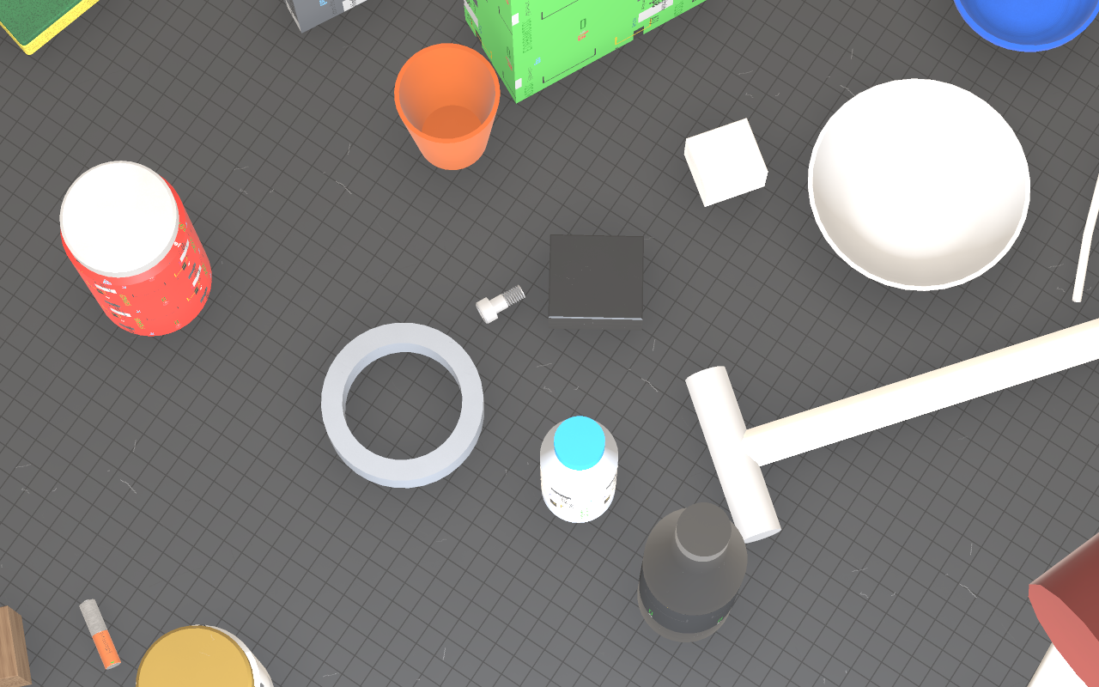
I'd like to know the width of the bowl at column 919, row 185. Answer in m. Digits only. Answer: 0.14
Width of the block at column 725, row 162 please. Answer in m. Digits only. Answer: 0.05
Need the closer of the bottle at column 691, row 573 and the bowl at column 919, row 185 to the camera. Answer: bottle
Measure how far the bowl at column 919, row 185 and the block at column 725, row 162 are from each other. Answer in m. Digits only. Answer: 0.13
